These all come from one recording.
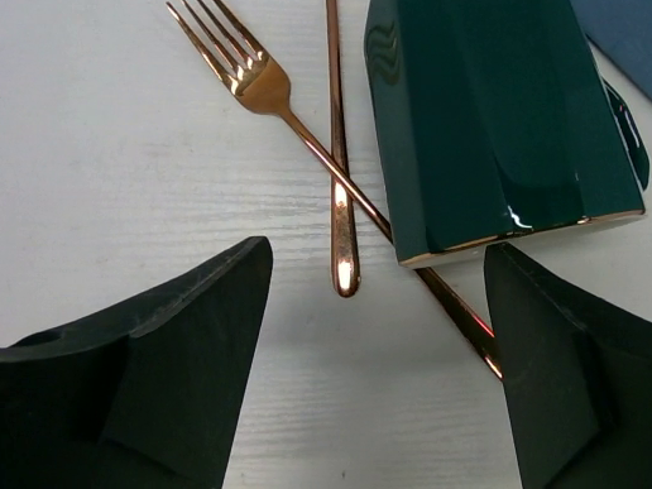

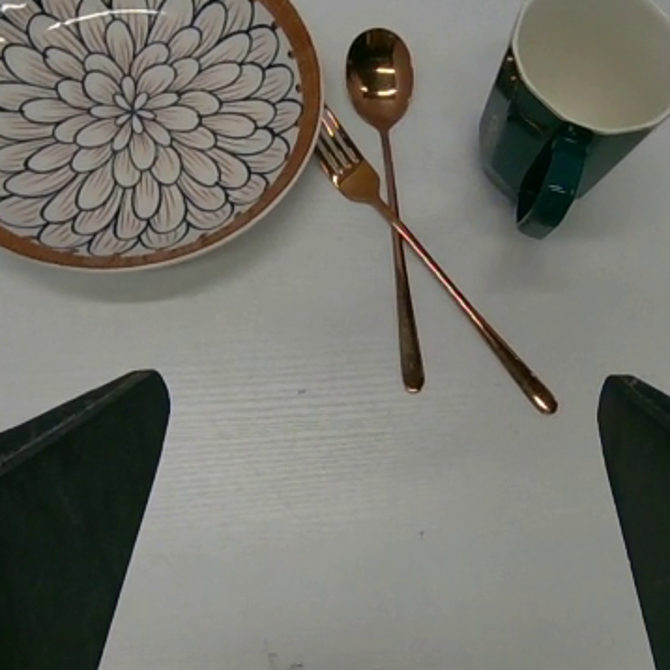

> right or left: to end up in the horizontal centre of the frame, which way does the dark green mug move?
left
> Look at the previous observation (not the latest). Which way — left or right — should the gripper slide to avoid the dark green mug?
left
